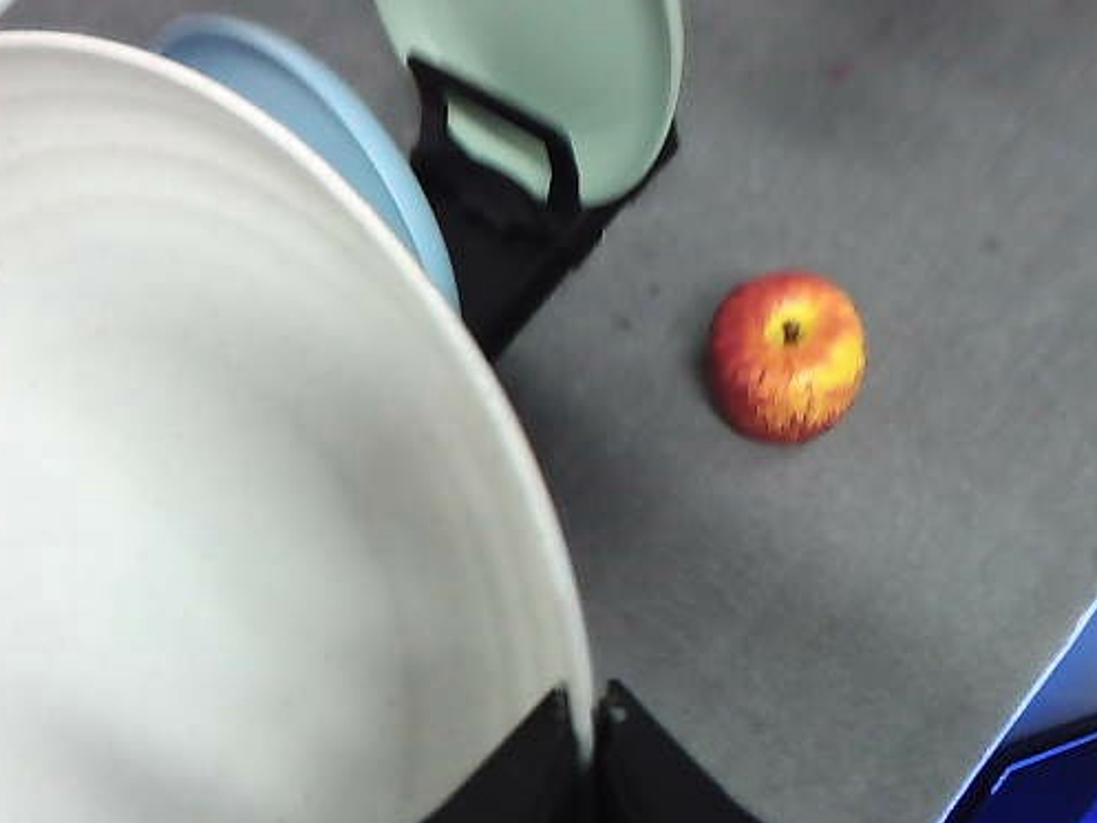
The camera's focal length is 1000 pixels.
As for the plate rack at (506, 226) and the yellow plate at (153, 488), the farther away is the plate rack.
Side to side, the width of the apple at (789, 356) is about 6.9 centimeters.
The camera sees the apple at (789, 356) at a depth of 44.3 centimeters.
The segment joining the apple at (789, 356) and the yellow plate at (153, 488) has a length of 31.7 centimeters.
